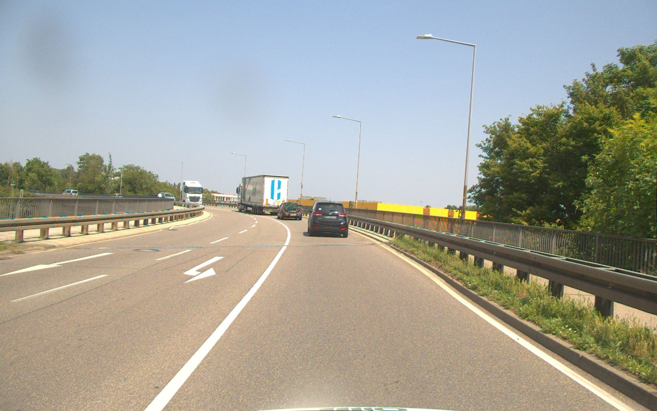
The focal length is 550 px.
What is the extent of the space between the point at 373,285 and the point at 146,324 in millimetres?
4858

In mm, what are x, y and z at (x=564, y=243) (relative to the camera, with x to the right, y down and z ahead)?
(5948, 1014, 14283)

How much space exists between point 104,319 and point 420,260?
9372mm

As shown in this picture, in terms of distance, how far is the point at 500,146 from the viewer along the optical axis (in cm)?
2571

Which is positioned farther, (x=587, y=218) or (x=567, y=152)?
(x=567, y=152)

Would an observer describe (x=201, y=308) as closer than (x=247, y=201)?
Yes

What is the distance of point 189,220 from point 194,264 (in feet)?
77.5

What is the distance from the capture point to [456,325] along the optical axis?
7213 millimetres

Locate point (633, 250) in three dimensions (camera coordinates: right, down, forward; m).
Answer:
(6.03, 0.92, 11.11)

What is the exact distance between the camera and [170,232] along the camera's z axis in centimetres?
2542

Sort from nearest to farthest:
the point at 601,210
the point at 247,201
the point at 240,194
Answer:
the point at 601,210 → the point at 247,201 → the point at 240,194

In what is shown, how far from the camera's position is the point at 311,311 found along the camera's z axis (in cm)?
799

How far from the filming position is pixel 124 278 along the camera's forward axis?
35.2 ft

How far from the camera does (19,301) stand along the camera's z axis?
8.12 meters

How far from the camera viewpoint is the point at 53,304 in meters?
8.04

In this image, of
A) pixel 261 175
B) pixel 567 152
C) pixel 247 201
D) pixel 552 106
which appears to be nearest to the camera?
pixel 552 106

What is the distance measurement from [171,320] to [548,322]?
4.69 meters

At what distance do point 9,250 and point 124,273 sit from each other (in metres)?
4.70

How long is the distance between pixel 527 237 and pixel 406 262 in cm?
431

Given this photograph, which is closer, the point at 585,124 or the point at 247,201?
the point at 585,124

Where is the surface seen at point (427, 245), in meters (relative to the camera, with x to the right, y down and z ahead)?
(2.94, 1.28, 17.42)

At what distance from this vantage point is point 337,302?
8681 millimetres

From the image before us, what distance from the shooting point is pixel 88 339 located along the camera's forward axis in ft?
19.8
